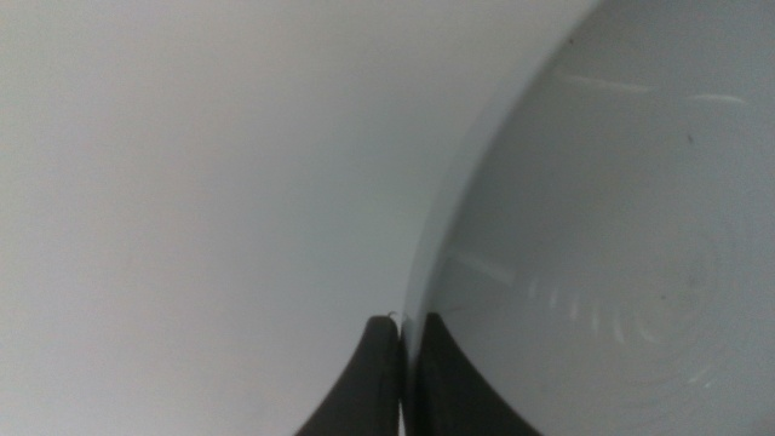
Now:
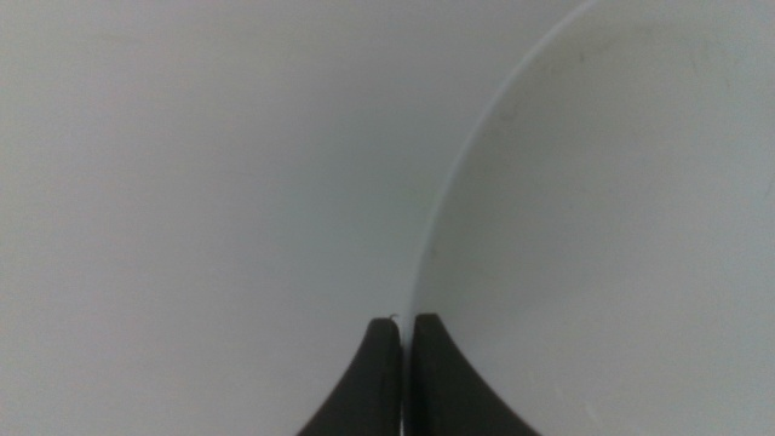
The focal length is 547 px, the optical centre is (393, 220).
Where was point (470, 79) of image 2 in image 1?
out of view
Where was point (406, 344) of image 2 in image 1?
on the gripper
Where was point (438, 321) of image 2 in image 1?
on the gripper
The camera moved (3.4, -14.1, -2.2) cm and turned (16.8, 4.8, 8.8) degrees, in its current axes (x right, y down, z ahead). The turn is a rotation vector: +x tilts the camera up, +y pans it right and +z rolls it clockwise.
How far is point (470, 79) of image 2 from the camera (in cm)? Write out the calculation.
Match in image 1: out of view, so can't triangulate
Estimated depth ≈ 27.0 cm
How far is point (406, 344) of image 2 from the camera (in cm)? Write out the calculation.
Match in image 1: it moves with the camera, so can't triangulate
Estimated depth ≈ 10.8 cm
